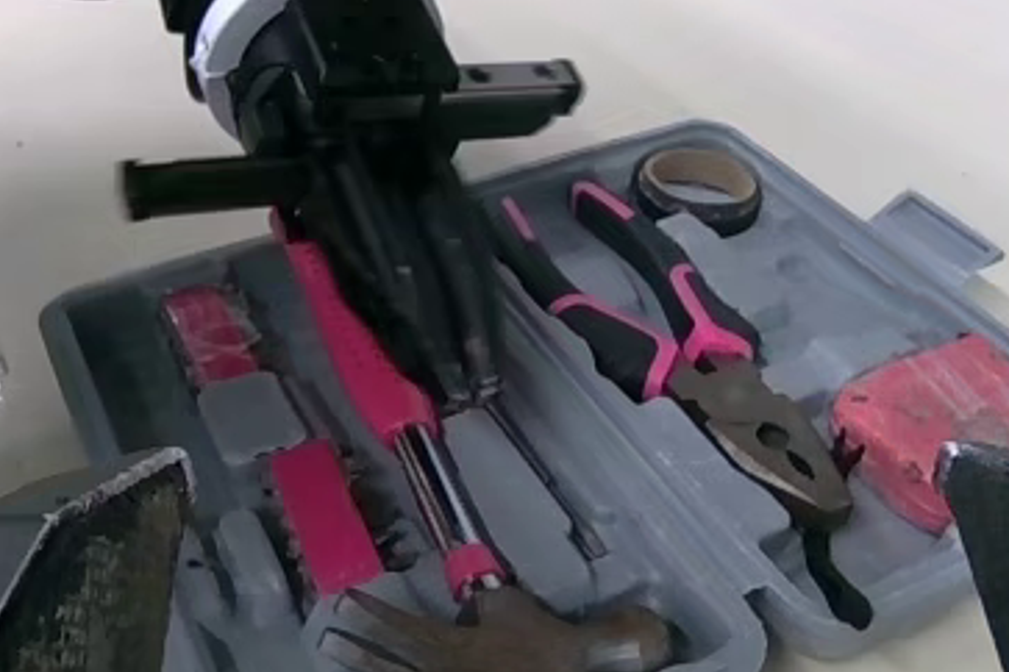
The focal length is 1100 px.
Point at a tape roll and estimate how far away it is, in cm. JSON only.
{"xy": [699, 181], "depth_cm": 36.7}
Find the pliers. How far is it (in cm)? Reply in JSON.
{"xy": [687, 348], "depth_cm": 30.1}
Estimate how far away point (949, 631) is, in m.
0.250
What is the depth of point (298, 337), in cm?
31.5
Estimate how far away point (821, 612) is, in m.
0.242
